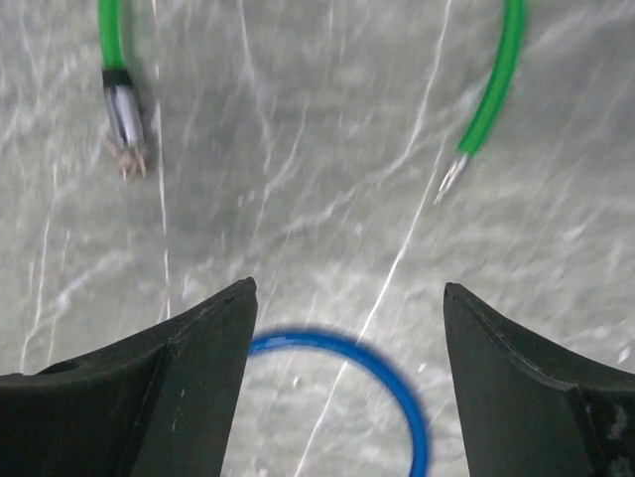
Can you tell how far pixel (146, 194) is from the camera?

360 millimeters

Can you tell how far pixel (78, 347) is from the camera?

416 millimeters

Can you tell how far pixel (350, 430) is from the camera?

329 millimeters

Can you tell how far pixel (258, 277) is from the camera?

336 millimeters

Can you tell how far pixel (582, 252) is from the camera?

250 millimeters

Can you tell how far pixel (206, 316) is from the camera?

109 millimeters

